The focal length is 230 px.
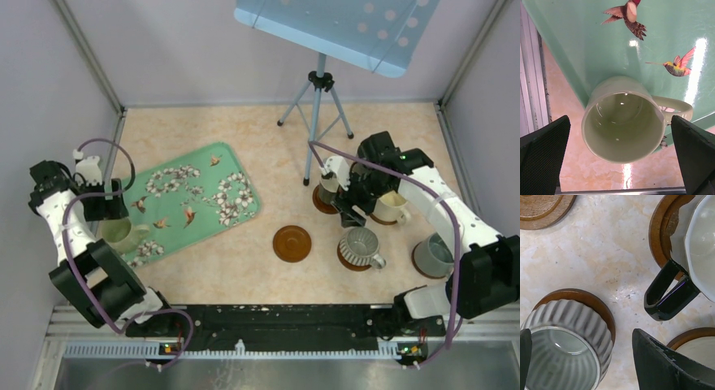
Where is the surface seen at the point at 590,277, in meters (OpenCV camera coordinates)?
(-0.032, -0.017, 0.267)

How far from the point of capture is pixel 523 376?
120 mm

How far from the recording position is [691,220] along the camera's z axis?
5.25 inches

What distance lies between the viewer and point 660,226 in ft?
0.794

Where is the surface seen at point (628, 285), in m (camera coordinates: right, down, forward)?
(0.012, -0.008, 0.270)

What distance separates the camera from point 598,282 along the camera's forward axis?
26.9 cm

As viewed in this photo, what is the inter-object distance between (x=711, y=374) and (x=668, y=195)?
200 millimetres

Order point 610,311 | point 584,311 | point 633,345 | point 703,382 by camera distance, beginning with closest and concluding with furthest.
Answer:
point 703,382, point 633,345, point 584,311, point 610,311

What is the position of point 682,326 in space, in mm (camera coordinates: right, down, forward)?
(76, 41, 284)

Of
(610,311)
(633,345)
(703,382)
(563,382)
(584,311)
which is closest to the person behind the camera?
(703,382)

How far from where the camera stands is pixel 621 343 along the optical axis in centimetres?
29.1

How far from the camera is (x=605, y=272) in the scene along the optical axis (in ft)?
0.871

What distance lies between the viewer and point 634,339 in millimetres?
147

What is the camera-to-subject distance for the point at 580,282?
26.9cm

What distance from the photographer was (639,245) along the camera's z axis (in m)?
0.257

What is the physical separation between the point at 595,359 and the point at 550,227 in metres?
0.152

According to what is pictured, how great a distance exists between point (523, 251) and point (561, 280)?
0.056 metres

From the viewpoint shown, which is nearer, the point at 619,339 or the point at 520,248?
the point at 520,248

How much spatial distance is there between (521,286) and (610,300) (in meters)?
0.111

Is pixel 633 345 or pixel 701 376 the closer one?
pixel 701 376

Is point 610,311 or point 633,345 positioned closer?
point 633,345

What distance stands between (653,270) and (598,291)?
0.220 ft

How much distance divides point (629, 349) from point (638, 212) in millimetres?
162
